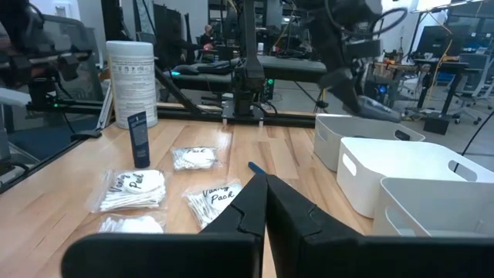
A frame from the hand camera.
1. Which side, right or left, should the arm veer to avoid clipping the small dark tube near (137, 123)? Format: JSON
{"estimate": "right"}
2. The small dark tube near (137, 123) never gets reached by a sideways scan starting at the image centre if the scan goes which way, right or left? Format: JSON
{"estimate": "right"}
